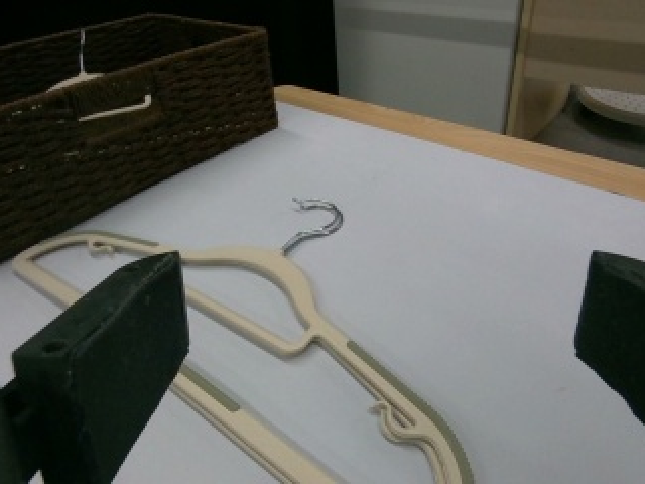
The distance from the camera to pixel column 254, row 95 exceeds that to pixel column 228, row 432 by 28 cm.
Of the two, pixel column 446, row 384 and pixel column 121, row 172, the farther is pixel column 121, row 172.
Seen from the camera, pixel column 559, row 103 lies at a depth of 177 cm.
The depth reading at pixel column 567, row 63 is 128 cm.
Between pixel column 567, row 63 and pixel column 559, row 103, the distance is 55 cm.
